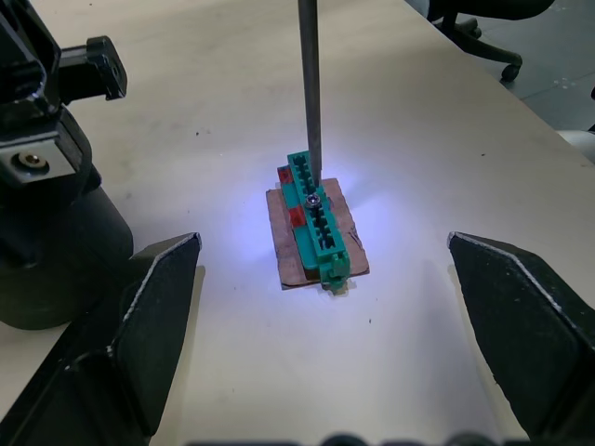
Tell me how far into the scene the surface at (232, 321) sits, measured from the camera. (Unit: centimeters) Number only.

10.3

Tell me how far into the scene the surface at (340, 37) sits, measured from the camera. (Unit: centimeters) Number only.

20.2

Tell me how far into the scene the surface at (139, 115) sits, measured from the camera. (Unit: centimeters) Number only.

17.1

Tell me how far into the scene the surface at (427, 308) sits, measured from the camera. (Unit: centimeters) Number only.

10.1

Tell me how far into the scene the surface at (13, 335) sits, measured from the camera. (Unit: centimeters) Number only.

10.5

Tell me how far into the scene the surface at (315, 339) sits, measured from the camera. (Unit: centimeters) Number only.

9.8

